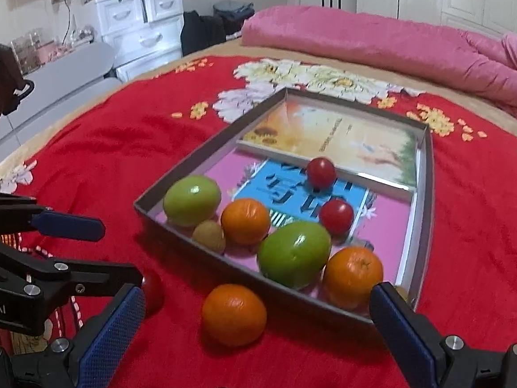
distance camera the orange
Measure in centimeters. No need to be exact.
15 cm
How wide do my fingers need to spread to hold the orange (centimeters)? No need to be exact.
4 cm
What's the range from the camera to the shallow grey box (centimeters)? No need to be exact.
17 cm
